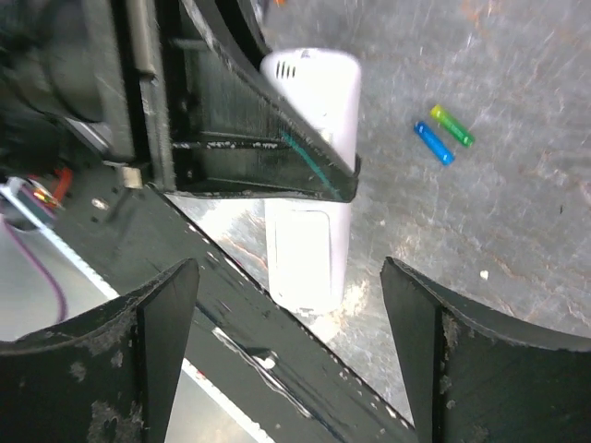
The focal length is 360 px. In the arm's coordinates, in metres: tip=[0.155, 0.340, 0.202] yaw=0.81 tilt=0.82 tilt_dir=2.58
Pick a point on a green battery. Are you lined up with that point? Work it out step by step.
Green battery: at (452, 125)
Spot straight below the gripper: (304, 251)
Offset right in the picture ≈ 0.100 m
Offset up in the picture ≈ 0.082 m
Picture right, in the arm's axes = (cos(yaw), sin(yaw)) = (cos(0.81), sin(0.81)) = (0.689, 0.724)
Picture up, in the arm's axes = (-sin(yaw), cos(yaw)) = (-0.724, 0.689)
Move = offset right · picture right + offset up · picture up = 0.100 · (0.689, 0.724) + 0.082 · (-0.724, 0.689) = (0.010, 0.129) m
Goal = tip + move = (0.155, 0.340) + (0.010, 0.129) = (0.165, 0.469) m
Length of the move = √(0.010² + 0.129²) = 0.129 m
Lined up (within 0.02 m)? 0.129 ≥ 0.02, so no
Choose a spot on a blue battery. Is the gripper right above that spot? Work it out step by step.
Blue battery: at (432, 143)
Spot straight below the gripper: (304, 251)
Offset right in the picture ≈ 0.085 m
Offset up in the picture ≈ 0.069 m
Picture right, in the arm's axes = (cos(yaw), sin(yaw)) = (cos(0.81), sin(0.81)) = (0.689, 0.724)
Picture up, in the arm's axes = (-sin(yaw), cos(yaw)) = (-0.724, 0.689)
Move = offset right · picture right + offset up · picture up = 0.085 · (0.689, 0.724) + 0.069 · (-0.724, 0.689) = (0.009, 0.109) m
Goal = tip + move = (0.155, 0.340) + (0.009, 0.109) = (0.164, 0.449) m
Length of the move = √(0.009² + 0.109²) = 0.109 m
Lined up (within 0.02 m)? 0.109 ≥ 0.02, so no
